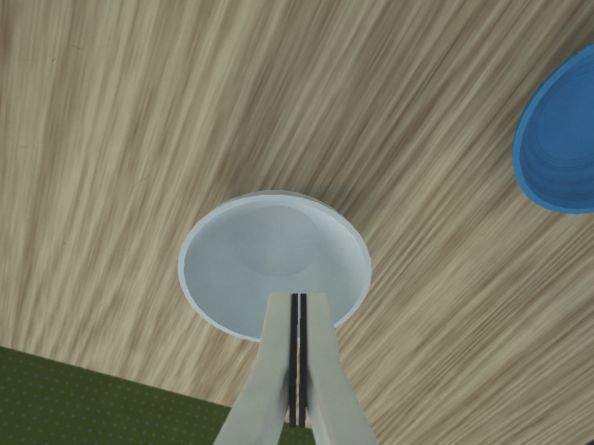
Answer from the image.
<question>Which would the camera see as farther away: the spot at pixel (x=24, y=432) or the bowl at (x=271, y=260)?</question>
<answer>The spot at pixel (x=24, y=432)</answer>
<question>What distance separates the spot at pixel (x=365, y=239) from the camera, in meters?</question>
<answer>Approximately 0.228 meters</answer>
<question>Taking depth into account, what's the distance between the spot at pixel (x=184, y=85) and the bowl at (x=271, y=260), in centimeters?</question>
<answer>Approximately 10.6 centimeters</answer>
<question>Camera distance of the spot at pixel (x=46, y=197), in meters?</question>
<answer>Approximately 0.210 meters</answer>
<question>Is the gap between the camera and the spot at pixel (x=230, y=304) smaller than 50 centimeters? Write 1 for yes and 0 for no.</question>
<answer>1</answer>
